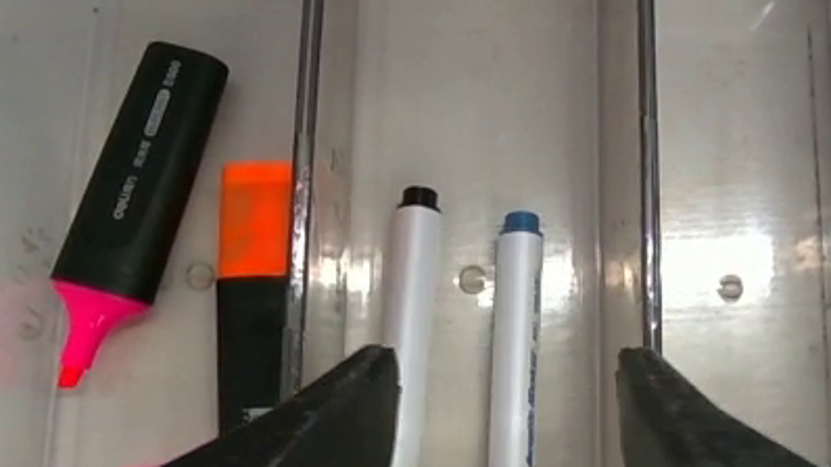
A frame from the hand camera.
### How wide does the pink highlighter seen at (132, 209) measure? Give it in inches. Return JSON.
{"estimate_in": 1.0}

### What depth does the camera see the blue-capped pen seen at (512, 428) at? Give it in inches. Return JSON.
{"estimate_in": 8.9}

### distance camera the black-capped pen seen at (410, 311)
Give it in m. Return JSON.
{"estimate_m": 0.228}

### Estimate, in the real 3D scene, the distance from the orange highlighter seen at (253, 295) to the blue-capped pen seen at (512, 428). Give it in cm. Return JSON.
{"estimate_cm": 7.9}

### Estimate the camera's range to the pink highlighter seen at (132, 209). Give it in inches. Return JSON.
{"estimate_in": 8.7}

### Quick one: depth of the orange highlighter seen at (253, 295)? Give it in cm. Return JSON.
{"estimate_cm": 21.8}

